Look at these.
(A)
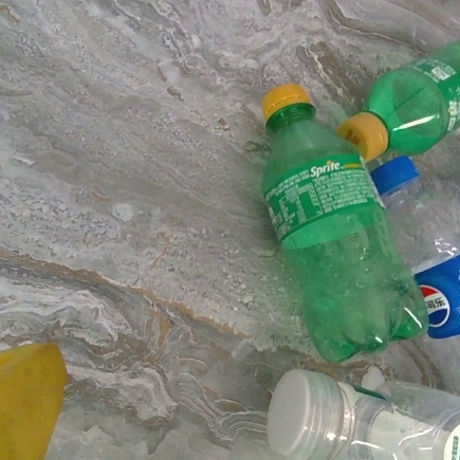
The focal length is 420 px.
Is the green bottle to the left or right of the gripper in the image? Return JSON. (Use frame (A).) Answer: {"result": "right"}
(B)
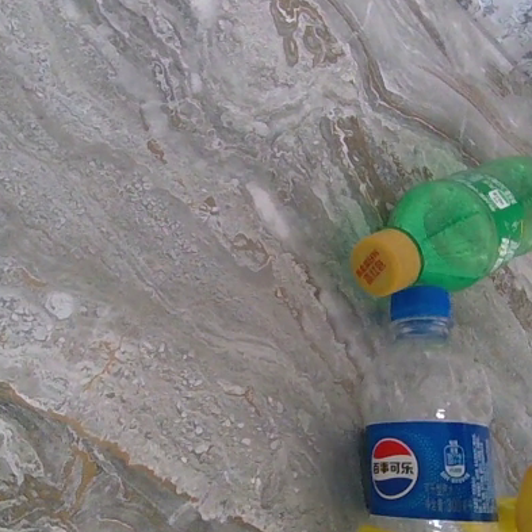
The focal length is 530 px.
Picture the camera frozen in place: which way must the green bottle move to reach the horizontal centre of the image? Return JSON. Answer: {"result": "left"}
